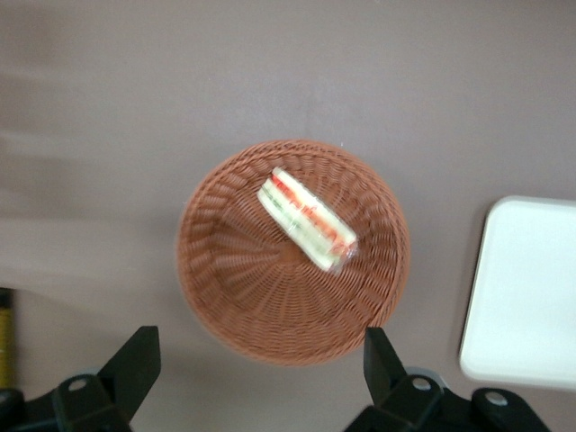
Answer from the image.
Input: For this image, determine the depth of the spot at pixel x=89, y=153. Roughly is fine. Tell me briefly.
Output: The camera is 47 centimeters from the spot at pixel x=89, y=153.
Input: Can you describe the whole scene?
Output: A round reddish-brown woven basket sits on a plain grey surface with a wrapped, layered item that looks like a sandwich inside it. A white object with rounded corners is partly in view on the right, and a yellow and black object is cut off at the left edge. Two black gripper fingers reach in from the bottom.
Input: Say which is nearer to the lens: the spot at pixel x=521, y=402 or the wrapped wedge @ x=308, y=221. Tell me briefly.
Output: The spot at pixel x=521, y=402 sits closer.
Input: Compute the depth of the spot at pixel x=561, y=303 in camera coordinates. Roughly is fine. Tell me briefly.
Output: Approximately 50 centimeters.
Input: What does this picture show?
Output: A wrapped item with white, red and green layers, resembling a sandwich, sits in a round woven basket on a grey surface, with black gripper fingers at the bottom edge.
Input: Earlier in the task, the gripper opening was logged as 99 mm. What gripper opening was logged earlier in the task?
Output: The gripper opening was logged as 99 mm.
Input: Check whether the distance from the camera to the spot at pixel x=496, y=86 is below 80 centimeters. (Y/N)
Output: Y
